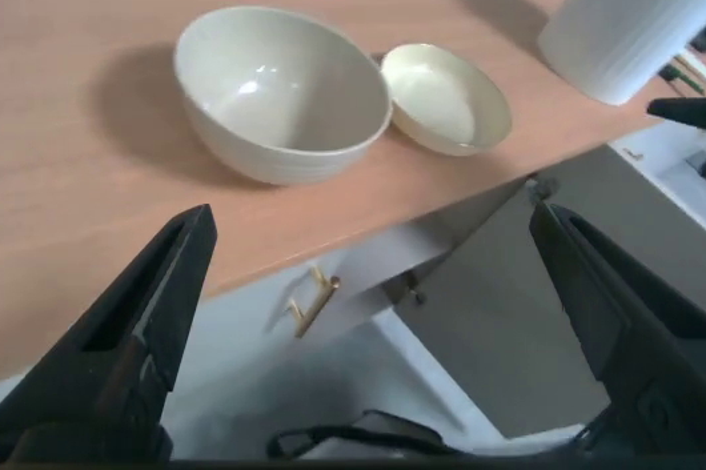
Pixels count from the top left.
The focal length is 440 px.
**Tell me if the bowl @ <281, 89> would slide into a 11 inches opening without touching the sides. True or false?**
True.

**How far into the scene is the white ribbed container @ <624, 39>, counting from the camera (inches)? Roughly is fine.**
Roughly 20 inches.

